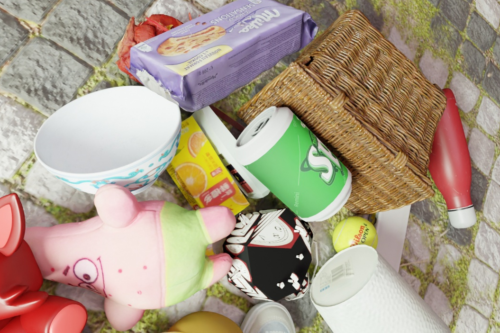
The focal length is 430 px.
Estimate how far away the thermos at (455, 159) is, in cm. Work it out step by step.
Edges: (443, 88), (458, 228)
Real size parallel to the image plane ≈ 24.2 cm
Size in pixels = √((458 - 443)² + (228 - 88)²) = 141 px
Depth = focal length × real size / size in pixels = 430 × 24.2 / 141 = 73.8 cm
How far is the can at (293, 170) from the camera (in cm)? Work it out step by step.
Edges: (250, 122), (339, 210)
Real size parallel to the image plane ≈ 15.5 cm
Size in pixels = √((339 - 250)² + (210 - 122)²) = 125 px
Depth = focal length × real size / size in pixels = 430 × 15.5 / 125 = 53.3 cm
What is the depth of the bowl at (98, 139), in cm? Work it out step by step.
Edges: (34, 139), (179, 139)
Real size parallel to the image plane ≈ 15.6 cm
Size in pixels = 179 - 34 = 145 px
Depth = focal length × real size / size in pixels = 430 × 15.6 / 145 = 46.3 cm
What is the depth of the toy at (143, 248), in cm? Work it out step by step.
Edges: (24, 239), (235, 219)
Real size parallel to the image plane ≈ 21.9 cm
Size in pixels = √((235 - 24)² + (239 - 219)²) = 212 px
Depth = focal length × real size / size in pixels = 430 × 21.9 / 212 = 44.4 cm
